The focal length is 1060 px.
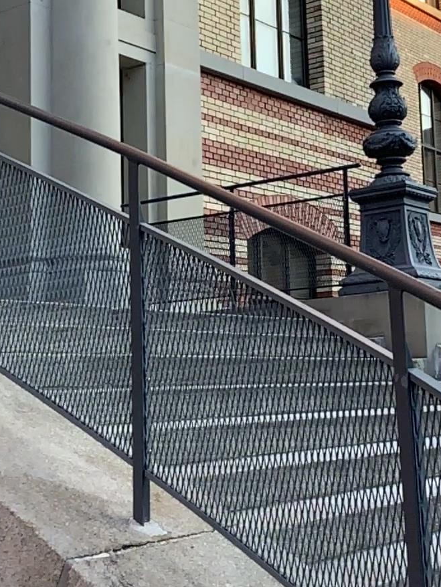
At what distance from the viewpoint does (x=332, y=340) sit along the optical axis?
2342mm

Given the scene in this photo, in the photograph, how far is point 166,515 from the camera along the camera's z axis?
9.35 ft

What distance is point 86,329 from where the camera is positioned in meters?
3.05

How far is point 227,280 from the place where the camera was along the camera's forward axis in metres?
2.64

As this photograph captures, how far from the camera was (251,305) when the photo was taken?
2.55 m

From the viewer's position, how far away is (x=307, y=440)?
2.40 m

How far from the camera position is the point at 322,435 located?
2.36m

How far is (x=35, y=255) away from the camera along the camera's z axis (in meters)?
3.23
